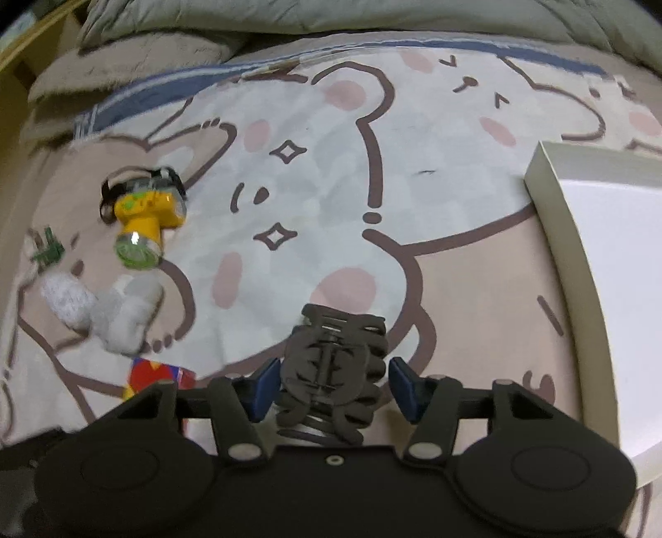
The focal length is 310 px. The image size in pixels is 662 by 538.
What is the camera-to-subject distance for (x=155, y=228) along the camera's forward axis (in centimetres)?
25.6

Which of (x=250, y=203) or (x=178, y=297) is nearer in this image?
(x=178, y=297)

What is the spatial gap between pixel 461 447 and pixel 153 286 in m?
0.26

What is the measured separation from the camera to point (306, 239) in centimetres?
24.3

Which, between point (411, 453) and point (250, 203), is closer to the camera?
point (411, 453)

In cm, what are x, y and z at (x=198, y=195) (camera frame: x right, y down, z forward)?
(-14.4, -9.6, 28.6)

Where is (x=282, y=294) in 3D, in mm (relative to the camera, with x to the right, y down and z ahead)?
(-41, 5, 226)

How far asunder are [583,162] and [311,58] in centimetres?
32.2

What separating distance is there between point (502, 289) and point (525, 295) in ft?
0.06

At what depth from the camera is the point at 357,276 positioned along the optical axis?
22.3cm

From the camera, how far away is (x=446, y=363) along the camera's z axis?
18.9 cm

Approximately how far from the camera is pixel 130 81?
0.33 meters

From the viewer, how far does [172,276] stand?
0.827ft

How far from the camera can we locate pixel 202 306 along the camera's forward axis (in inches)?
9.25

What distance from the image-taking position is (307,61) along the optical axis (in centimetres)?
30.1

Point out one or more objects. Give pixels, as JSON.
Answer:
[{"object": "white box", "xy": [612, 265]}]

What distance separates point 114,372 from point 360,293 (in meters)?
0.23

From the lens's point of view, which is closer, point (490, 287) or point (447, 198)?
point (490, 287)
